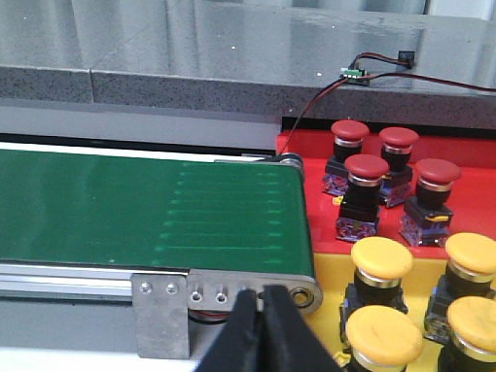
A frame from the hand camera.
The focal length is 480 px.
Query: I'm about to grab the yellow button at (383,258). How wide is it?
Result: 3.6 cm
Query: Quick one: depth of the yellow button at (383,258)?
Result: 29.2 cm
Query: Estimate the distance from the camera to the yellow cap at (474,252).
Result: 30.7 cm
